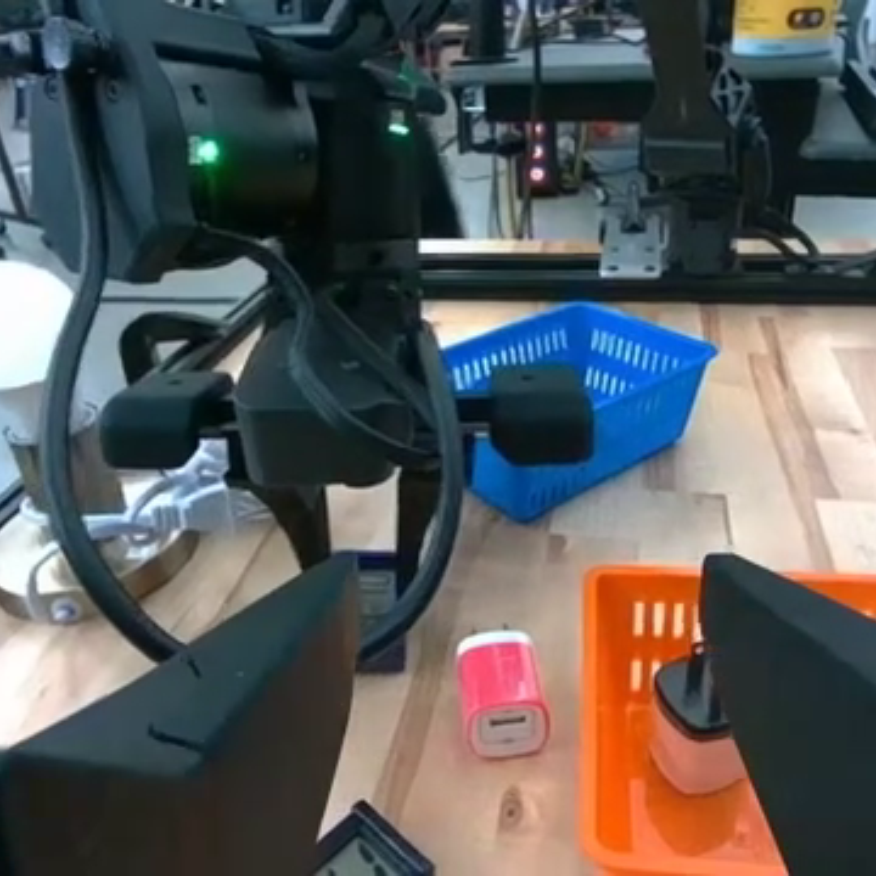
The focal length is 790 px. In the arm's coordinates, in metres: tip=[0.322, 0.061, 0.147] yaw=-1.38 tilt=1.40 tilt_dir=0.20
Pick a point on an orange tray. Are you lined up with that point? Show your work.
Orange tray: at (660, 830)
Going straight down, the gripper lands: below the image
Gap right in the image ≈ 0.041 m
Gap up in the image ≈ 0.071 m
Image right, in the arm's axes = (cos(yaw), sin(yaw)) = (cos(-1.38), sin(-1.38)) = (0.190, -0.982)
Image up, in the arm's axes = (-sin(yaw), cos(yaw)) = (0.982, 0.190)
Move = gap right × image right + gap up × image up = 0.041 × (0.190, -0.982) + 0.071 × (0.982, 0.190) = (0.078, -0.027) m
Goal = tip + move = (0.322, 0.061) + (0.078, -0.027) = (0.400, 0.034) m
Distance to move = √(0.078² + (-0.027)²) = 0.083 m
Lined up (within 0.02 m)? 0.083 ≥ 0.02, so no
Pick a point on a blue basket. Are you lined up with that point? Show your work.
Blue basket: at (594, 337)
Going straight down, the gripper lands: below the image
Gap right in the image ≈ 0.061 m
Gap up in the image ≈ 0.365 m
Image right, in the arm's axes = (cos(yaw), sin(yaw)) = (cos(-1.38), sin(-1.38)) = (0.190, -0.982)
Image up, in the arm's axes = (-sin(yaw), cos(yaw)) = (0.982, 0.190)
Move = gap right × image right + gap up × image up = 0.061 × (0.190, -0.982) + 0.365 × (0.982, 0.190) = (0.370, 0.009) m
Goal = tip + move = (0.322, 0.061) + (0.370, 0.009) = (0.692, 0.070) m
Distance to move = √(0.370² + 0.009²) = 0.370 m
Lined up (within 0.02 m)? 0.370 ≥ 0.02, so no
